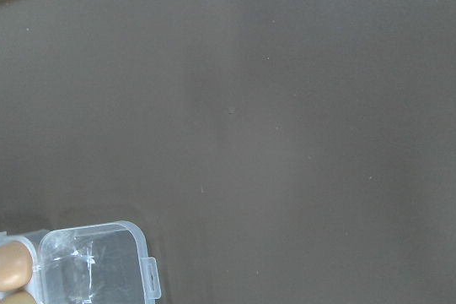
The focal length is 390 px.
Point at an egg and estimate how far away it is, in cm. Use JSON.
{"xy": [6, 268], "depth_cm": 34.6}
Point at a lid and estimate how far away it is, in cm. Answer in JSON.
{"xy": [101, 289], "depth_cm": 37.6}
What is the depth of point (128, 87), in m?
0.37
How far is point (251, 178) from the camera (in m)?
0.34
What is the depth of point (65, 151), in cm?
39.2
